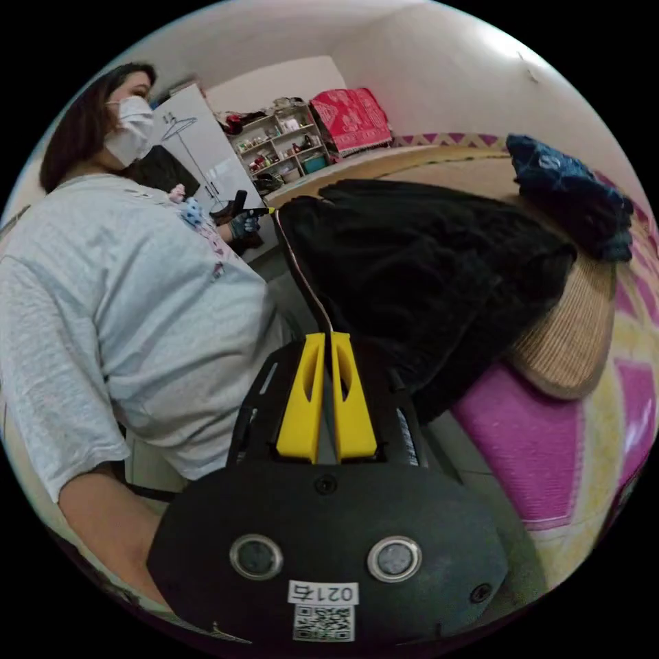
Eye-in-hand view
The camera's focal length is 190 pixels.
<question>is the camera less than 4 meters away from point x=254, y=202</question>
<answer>Yep.</answer>
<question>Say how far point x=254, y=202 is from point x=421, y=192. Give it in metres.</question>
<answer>A straight line from point x=254, y=202 to point x=421, y=192 would be 2.43 meters long.</answer>
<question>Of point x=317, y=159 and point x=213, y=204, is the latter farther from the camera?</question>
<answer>Nope.</answer>
